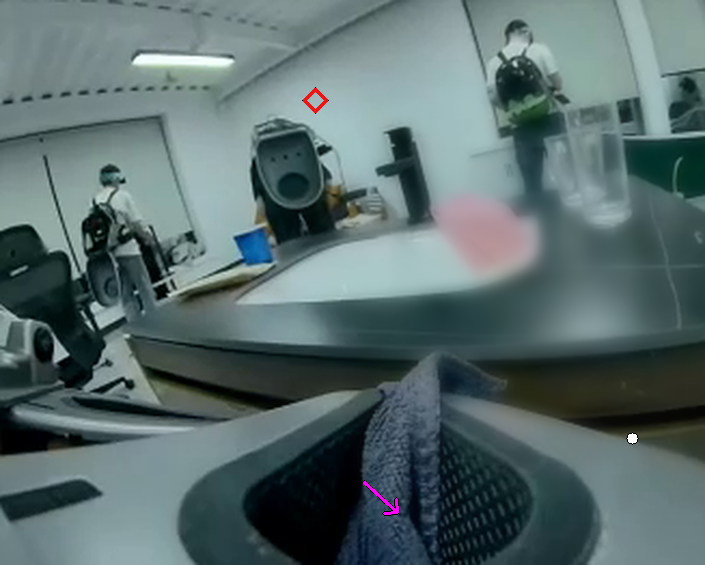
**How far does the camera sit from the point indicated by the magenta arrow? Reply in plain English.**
Somewhere near 8.4 centimeters.

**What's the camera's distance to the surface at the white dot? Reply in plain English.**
Looks like 17.4 centimeters.

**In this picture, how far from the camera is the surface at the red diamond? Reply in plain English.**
It's 387.2 centimeters away.

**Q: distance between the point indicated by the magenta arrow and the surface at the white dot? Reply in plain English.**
Approximately 20.7 centimeters.

